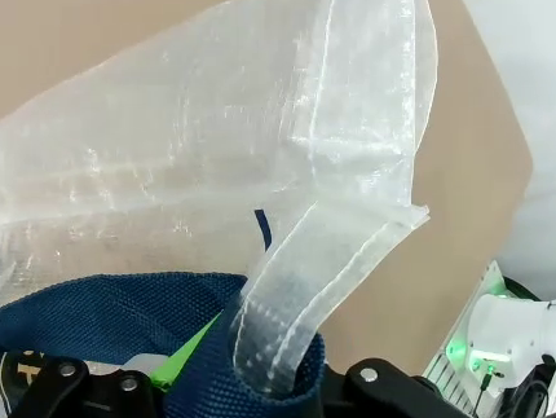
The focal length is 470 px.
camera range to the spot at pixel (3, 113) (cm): 28.3
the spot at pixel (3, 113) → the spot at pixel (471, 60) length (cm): 61.4
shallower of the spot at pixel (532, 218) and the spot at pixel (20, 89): spot at pixel (20, 89)
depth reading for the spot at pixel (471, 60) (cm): 63.4
